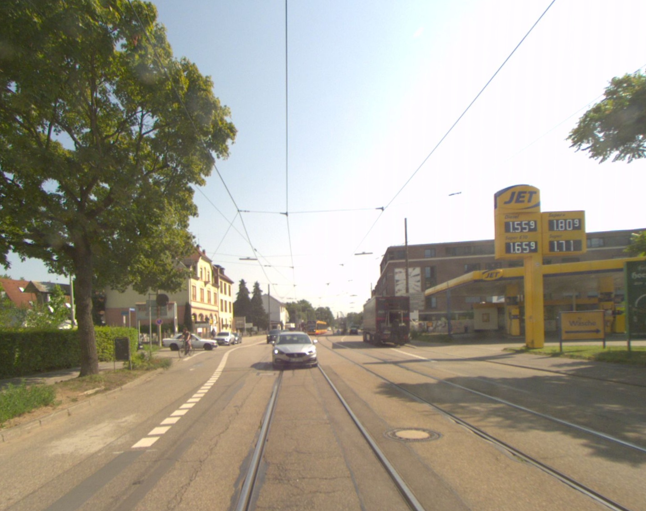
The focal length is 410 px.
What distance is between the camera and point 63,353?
15.6 meters

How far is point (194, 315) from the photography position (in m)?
57.7

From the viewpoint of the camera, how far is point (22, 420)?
22.3 ft

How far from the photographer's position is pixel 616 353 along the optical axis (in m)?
16.1

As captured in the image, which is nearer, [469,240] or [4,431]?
[4,431]

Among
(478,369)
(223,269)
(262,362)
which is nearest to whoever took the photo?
(478,369)

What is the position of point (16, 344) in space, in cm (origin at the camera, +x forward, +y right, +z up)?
(1282, -1031, -293)

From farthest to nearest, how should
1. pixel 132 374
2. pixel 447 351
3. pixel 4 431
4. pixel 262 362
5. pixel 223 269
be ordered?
pixel 223 269 → pixel 447 351 → pixel 262 362 → pixel 132 374 → pixel 4 431

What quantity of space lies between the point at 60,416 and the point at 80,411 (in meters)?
0.67

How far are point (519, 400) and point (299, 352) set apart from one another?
30.0 feet

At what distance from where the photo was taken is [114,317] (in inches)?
2204

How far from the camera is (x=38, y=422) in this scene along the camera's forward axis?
700cm

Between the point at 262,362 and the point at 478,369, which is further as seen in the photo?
the point at 262,362

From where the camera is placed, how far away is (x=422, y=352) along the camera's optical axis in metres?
24.9

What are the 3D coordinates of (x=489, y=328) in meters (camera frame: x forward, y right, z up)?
(51.18, 19.86, -9.10)

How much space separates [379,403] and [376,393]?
1.49m

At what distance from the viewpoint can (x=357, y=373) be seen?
14.1 metres

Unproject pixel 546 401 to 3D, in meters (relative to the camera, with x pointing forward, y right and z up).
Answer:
(8.54, 4.58, -3.03)

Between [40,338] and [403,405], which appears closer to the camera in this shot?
[403,405]

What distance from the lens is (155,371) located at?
50.5 ft

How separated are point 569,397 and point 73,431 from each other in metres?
10.2

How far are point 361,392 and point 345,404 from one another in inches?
57.1

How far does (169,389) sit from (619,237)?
8960cm
